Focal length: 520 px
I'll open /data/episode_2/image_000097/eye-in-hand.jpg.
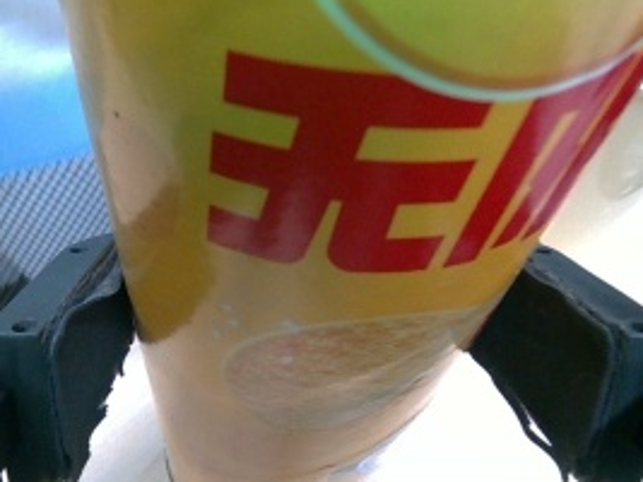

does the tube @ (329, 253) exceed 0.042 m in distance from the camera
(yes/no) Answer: Yes
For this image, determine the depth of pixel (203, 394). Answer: 0.077 m or so.
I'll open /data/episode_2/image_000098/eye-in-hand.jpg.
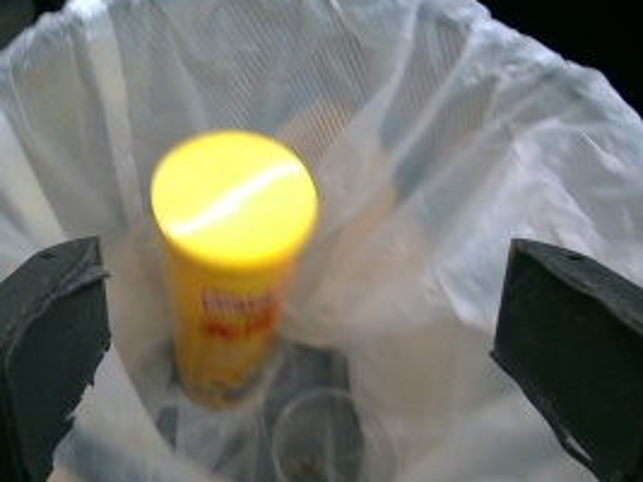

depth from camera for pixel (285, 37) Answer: I'd estimate 0.242 m.
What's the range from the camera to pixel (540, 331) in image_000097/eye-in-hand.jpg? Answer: It's roughly 0.087 m from the lens.
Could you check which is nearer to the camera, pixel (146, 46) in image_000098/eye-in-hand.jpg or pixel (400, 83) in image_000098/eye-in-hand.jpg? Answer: Pixel (146, 46) in image_000098/eye-in-hand.jpg sits closer.
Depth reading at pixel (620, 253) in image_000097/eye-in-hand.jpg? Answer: Approximately 0.366 m.
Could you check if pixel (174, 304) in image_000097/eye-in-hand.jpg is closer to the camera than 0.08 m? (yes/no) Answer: Yes
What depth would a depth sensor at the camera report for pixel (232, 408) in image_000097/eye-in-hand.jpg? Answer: The depth is 0.077 m.
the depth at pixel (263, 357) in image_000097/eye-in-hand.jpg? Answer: 0.066 m from the camera.
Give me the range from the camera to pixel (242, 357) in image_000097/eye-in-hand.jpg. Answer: About 0.067 m from the camera.
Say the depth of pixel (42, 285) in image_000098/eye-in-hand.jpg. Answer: Around 0.074 m.
